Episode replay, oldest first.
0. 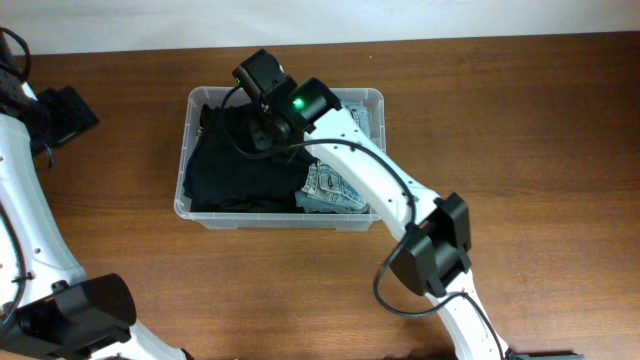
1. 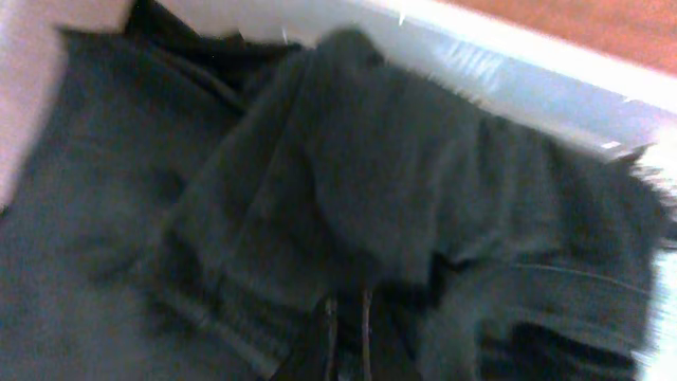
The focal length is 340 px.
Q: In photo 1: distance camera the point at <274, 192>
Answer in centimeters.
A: The point at <274, 192> sits about 12.2 cm away.
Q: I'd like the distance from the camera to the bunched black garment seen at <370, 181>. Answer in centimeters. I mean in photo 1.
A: About 12.2 cm.
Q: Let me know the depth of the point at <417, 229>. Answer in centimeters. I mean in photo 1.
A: 11.8 cm.
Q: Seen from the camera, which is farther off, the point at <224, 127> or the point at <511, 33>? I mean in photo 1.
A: the point at <224, 127>
